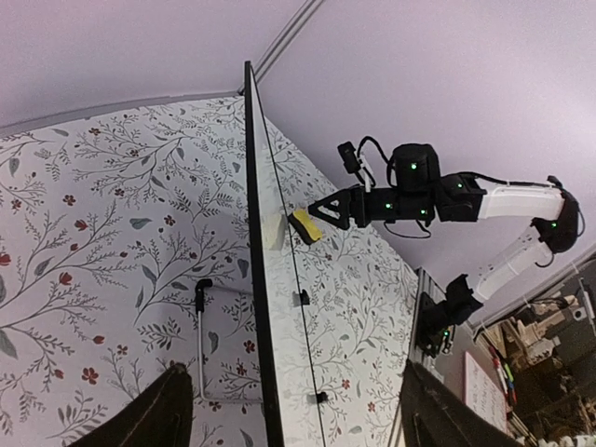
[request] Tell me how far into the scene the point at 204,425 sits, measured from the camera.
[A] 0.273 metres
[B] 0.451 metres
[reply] [A]
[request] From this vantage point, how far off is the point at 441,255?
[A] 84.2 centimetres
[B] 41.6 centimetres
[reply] [A]
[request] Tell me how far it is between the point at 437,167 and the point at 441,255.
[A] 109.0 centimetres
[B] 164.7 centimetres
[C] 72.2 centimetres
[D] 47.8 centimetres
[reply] [D]
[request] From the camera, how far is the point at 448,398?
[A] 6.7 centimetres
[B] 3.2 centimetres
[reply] [A]
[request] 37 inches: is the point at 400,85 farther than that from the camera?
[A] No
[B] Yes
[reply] [A]
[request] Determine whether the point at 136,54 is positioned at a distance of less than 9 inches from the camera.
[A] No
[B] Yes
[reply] [A]
